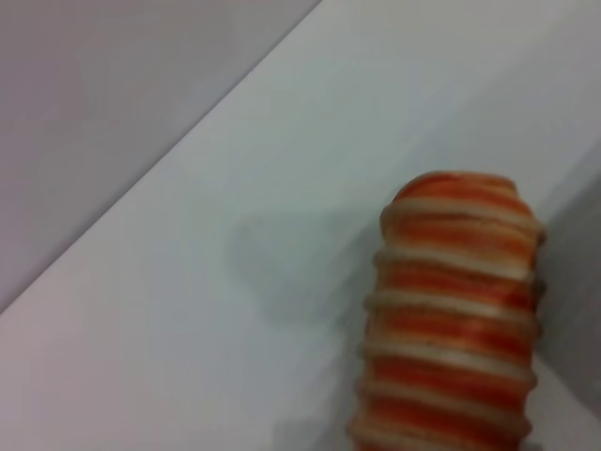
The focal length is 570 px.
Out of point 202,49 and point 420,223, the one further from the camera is point 202,49.
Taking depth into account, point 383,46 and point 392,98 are 2.9 centimeters apart.
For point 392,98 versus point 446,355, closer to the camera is point 446,355.
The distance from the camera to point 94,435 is 25.5 centimeters.
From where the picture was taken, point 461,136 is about 25.7 centimeters away.
